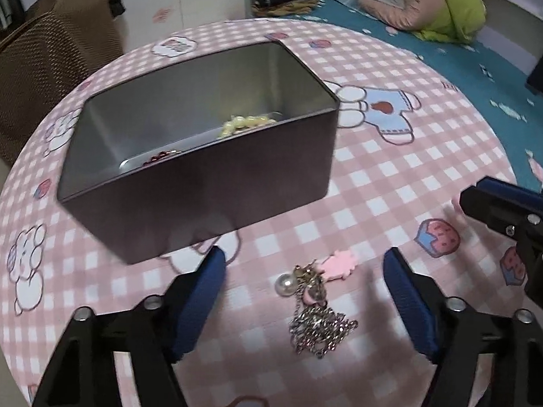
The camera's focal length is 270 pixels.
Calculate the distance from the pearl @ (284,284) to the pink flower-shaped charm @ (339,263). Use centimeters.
3.1 centimeters
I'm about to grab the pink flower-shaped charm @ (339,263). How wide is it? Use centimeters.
1.5 centimeters
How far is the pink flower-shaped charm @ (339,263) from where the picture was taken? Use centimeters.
13.3 centimeters
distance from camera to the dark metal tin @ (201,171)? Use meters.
0.106 meters
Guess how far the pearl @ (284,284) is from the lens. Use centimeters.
12.9 centimeters
